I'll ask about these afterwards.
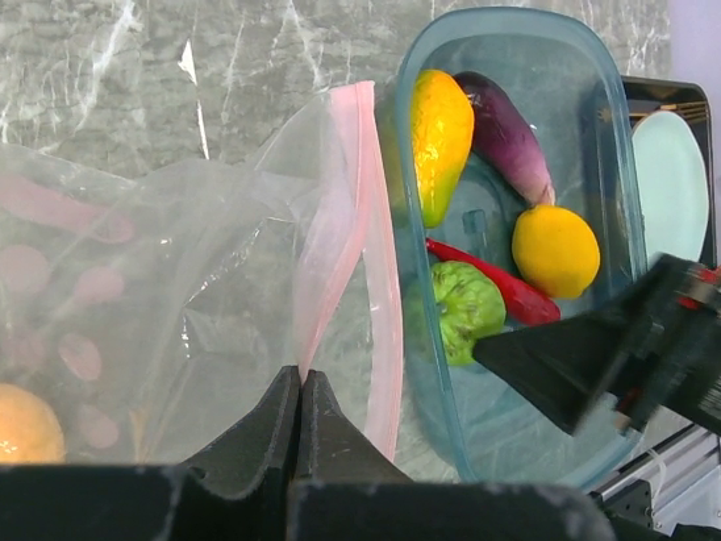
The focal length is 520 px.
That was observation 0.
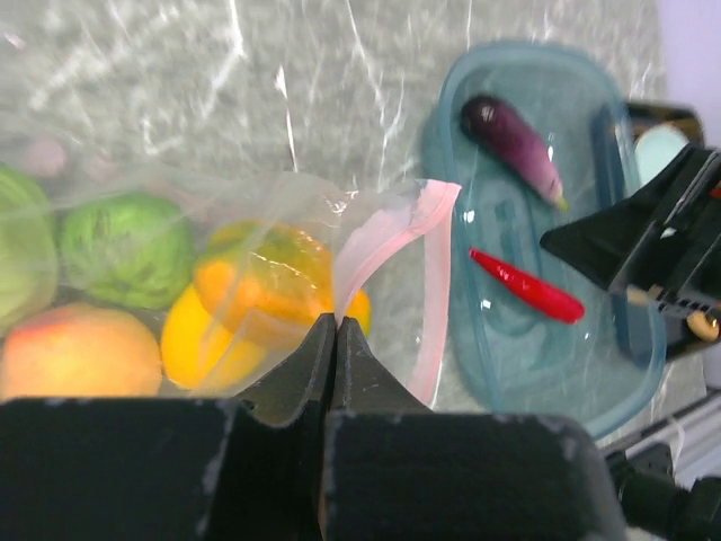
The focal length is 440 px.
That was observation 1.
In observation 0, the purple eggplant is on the right.
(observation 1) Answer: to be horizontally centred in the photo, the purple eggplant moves left.
